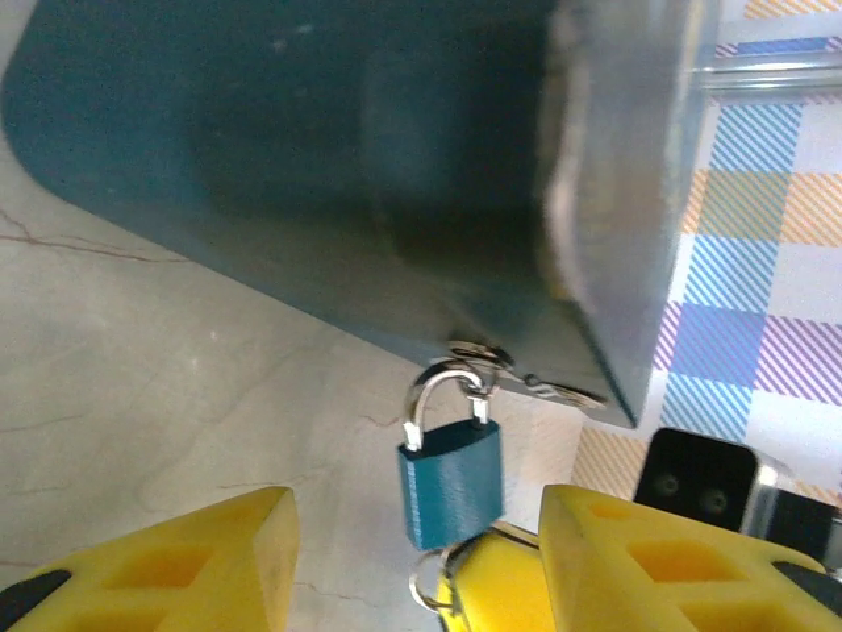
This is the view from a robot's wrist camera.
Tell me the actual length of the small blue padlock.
0.040 metres

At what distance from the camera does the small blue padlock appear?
0.110 metres

